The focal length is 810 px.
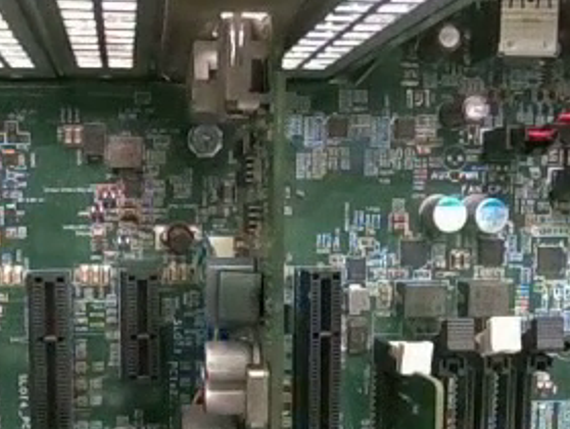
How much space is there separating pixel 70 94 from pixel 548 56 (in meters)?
0.105

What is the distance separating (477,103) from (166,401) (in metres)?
0.097

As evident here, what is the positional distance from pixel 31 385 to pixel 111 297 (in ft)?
0.090

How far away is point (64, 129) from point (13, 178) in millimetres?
16

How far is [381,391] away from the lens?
19.2 centimetres

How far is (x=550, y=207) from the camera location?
203 millimetres

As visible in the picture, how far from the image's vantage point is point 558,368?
20.4 cm

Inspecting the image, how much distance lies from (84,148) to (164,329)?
46 mm

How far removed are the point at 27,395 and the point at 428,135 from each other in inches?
4.39

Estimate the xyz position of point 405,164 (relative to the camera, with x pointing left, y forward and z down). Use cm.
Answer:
(-2.8, 19.6, -1.1)

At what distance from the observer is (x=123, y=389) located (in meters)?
0.183

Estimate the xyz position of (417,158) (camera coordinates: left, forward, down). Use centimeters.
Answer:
(-3.0, 19.6, -1.3)

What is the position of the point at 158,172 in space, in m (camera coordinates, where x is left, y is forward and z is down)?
(0.029, 0.185, -0.010)

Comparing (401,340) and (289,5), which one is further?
(401,340)

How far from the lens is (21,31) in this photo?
0.436 ft

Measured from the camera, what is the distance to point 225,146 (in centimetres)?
18.8

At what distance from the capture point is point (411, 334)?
195 millimetres

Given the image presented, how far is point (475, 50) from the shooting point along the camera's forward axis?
19.1 cm

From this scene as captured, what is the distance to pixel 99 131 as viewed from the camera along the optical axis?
0.592 ft
